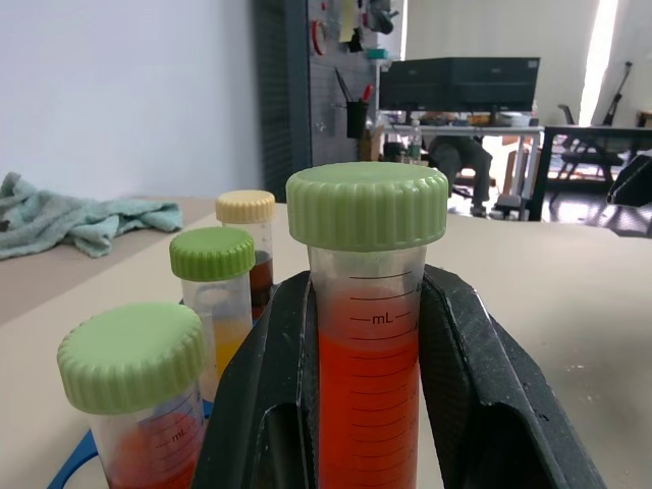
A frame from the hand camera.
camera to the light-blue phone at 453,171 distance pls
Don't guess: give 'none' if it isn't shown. none
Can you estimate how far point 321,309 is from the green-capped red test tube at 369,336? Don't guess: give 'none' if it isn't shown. approximately 12 millimetres
